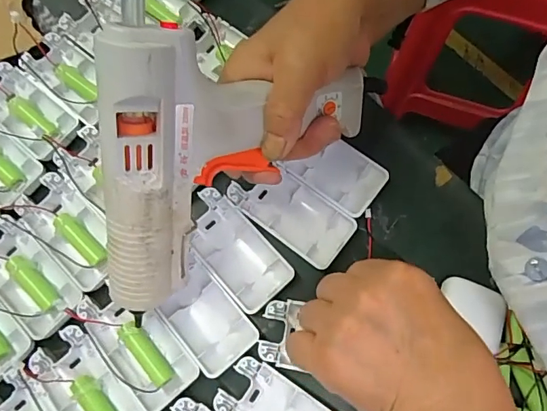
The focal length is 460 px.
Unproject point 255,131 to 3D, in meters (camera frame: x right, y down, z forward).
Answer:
(-0.011, -0.045, 0.282)

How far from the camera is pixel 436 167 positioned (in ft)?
1.17

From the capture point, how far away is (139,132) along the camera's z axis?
254 mm

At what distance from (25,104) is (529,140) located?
0.37 meters

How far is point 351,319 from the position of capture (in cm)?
24.0

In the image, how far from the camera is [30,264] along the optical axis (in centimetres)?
34.7

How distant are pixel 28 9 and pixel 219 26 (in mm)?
170

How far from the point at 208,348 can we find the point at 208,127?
0.16 metres

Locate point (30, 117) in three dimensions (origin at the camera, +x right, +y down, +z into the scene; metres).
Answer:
(-0.195, -0.070, 0.378)

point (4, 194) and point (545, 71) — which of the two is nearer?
point (545, 71)

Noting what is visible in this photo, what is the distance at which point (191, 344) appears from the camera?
0.33m

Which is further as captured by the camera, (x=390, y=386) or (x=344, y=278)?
(x=344, y=278)

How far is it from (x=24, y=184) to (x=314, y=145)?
0.23 metres

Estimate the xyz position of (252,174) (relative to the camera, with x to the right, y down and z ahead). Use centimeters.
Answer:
(-1.4, -2.0, 30.6)

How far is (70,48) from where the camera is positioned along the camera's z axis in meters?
0.40

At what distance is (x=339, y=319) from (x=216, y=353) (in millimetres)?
120

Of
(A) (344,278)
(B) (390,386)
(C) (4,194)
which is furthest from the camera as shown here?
(C) (4,194)

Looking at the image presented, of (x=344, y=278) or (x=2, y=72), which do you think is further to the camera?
(x=2, y=72)

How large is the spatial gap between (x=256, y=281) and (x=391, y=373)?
136 millimetres

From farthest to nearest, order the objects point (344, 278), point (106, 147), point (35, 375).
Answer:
1. point (35, 375)
2. point (344, 278)
3. point (106, 147)

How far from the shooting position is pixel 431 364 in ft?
0.73

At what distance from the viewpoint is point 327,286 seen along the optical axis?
28.5 centimetres

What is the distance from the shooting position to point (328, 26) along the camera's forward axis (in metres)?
0.26
